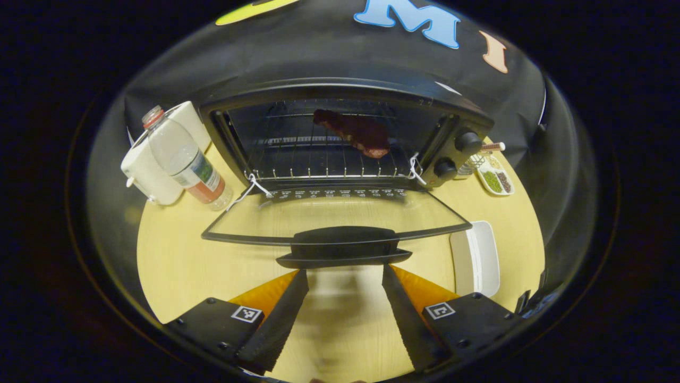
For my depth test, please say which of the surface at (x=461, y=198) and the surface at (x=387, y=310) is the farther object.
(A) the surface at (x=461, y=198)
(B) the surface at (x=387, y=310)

(A) the surface at (x=461, y=198)

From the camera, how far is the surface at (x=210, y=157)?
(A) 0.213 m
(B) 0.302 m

(B) 0.302 m

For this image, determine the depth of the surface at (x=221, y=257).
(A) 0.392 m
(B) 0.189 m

(B) 0.189 m

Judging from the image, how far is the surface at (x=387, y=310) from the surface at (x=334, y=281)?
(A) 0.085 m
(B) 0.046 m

(A) 0.085 m

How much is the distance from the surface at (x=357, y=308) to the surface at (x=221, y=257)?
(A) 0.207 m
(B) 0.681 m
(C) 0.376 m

(A) 0.207 m

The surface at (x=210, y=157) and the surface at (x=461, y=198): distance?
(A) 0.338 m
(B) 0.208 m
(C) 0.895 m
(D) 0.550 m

(D) 0.550 m

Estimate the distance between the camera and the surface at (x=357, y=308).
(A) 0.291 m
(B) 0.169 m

(B) 0.169 m

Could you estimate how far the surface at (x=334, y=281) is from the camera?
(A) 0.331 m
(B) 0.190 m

(B) 0.190 m

